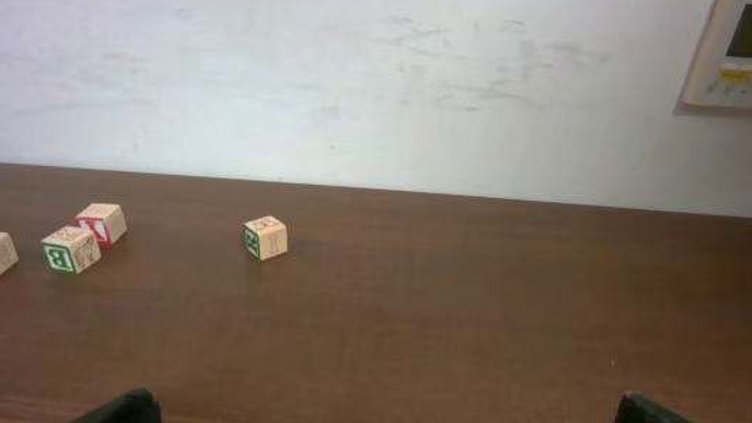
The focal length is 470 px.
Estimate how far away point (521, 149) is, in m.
0.60
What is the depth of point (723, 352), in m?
0.38
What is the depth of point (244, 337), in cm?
36.4
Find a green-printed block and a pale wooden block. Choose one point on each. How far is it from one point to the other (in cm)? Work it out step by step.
Green-printed block: at (57, 253), depth: about 41.2 cm
Pale wooden block: at (264, 230), depth: about 45.3 cm
Offset across the image: about 17.7 cm
Depth offset = 45.3 - 41.2 = 4.1 cm
Straight-line distance = sqrt(offset across the image^2 + depth offset^2) = sqrt(17.7^2 + 4.1^2) = 18.2 cm
